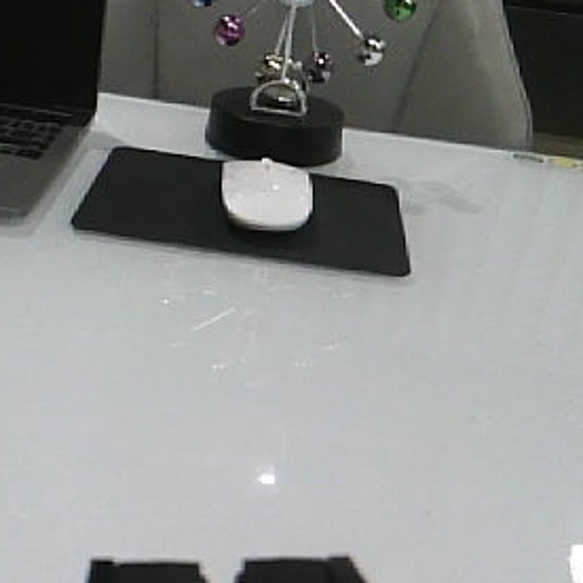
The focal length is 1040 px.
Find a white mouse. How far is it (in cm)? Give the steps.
Position in the image: (265, 193)
Edge pixels: (222, 194), (311, 194)
Span in pixels = 311 − 222 = 89 px
True span ≈ 5.7 cm
Distance from the camera = focal length × true span ÷ span in pixels = 1040 × 5.7 ÷ 89 = 66.6 cm
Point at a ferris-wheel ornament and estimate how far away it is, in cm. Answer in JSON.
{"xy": [265, 119], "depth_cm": 76.6}
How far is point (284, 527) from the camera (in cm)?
40.1
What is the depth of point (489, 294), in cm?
61.7
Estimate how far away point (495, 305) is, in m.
0.603
